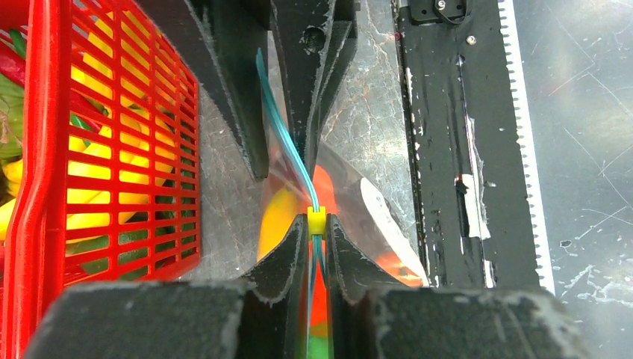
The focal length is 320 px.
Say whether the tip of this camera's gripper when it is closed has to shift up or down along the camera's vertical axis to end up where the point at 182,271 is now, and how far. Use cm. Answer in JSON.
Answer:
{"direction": "down", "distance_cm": 7.6}

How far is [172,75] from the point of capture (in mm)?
344

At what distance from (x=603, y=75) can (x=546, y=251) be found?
203 mm

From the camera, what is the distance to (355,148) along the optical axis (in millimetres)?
381

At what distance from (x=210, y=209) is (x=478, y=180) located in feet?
1.037

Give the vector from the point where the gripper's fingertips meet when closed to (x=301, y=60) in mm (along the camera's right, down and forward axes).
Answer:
(-5, -60, -37)

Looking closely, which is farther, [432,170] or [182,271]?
[432,170]

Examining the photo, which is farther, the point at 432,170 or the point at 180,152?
the point at 432,170

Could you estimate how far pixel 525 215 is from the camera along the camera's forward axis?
345 millimetres

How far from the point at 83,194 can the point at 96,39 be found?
11.4cm

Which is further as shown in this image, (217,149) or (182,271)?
(217,149)

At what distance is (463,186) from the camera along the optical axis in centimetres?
35.9

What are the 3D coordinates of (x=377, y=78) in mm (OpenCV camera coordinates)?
(67, -123, 387)

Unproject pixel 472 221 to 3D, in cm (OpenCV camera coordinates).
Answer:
(16.6, 4.5, 35.4)

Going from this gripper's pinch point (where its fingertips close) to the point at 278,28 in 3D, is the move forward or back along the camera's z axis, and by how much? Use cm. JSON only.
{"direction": "back", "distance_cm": 4.5}

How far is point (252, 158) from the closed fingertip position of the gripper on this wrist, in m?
0.043

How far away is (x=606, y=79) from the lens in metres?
0.350

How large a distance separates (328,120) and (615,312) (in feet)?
1.184

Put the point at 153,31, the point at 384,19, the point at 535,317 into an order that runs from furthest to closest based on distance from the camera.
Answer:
the point at 384,19 → the point at 153,31 → the point at 535,317

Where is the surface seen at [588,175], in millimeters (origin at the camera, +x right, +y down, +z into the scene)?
(286, -5, 342)

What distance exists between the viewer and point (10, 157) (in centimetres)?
35.5

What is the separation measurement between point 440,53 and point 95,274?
0.398 m

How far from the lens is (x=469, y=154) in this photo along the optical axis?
362mm

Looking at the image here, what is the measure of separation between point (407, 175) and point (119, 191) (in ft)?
0.927

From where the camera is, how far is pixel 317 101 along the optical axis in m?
0.131

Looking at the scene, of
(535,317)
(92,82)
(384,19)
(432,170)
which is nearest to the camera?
(535,317)

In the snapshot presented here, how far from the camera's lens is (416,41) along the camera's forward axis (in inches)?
15.15
